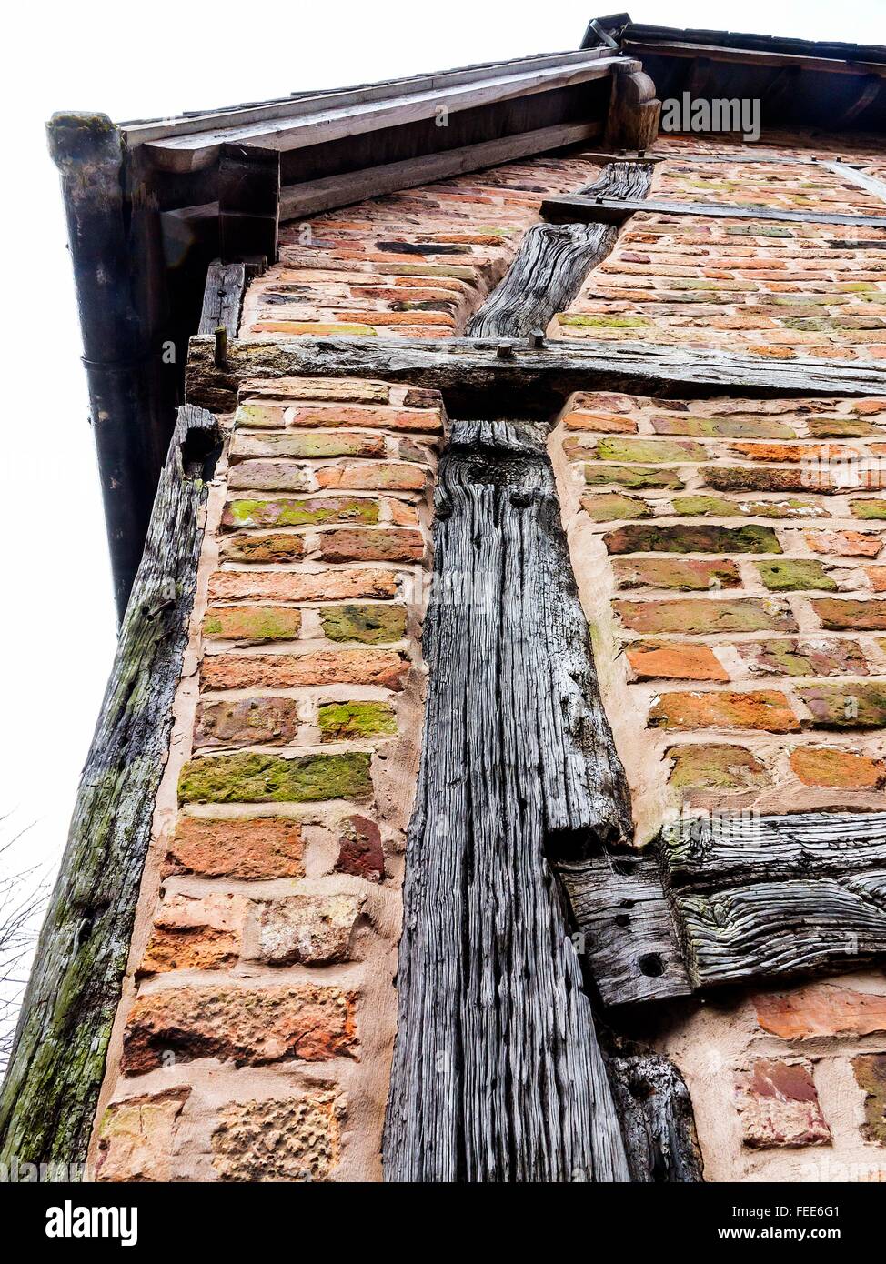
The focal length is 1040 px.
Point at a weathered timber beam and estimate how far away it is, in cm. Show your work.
Location: (505, 845)
Edges: (498, 1179), (505, 427)
Size in the image = √((505 - 498)² + (1179 - 427)²) = 752 px
Actual size ≈ 86.8 cm
Distance = focal length · actual size / size in the image = 1040 · 86.8 / 752 = 120.0 cm
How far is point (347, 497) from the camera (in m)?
1.530
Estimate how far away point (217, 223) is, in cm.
221.6
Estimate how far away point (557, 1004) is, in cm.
107.3
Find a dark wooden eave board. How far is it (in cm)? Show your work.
Location: (337, 97)
Edges: (124, 132), (606, 52)
Size in the image = √((606 - 124)² + (132 - 52)²) = 489 px
Actual size ≈ 110.6 cm
Distance = focal length · actual size / size in the image = 1040 · 110.6 / 489 = 235.2 cm
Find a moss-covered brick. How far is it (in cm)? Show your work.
Location: (275, 778)
Edges: (178, 781), (368, 774)
Size in the image = √((368 - 178)² + (781 - 774)²) = 190 px
Actual size ≈ 21.7 cm
Distance = focal length · actual size / size in the image = 1040 · 21.7 / 190 = 118.8 cm
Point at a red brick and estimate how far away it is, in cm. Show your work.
Location: (305, 670)
Edges: (201, 673), (408, 665)
Size in the image = √((408 - 201)² + (673 - 665)²) = 207 px
Actual size ≈ 25.9 cm
Distance = focal length · actual size / size in the image = 1040 · 25.9 / 207 = 130.1 cm
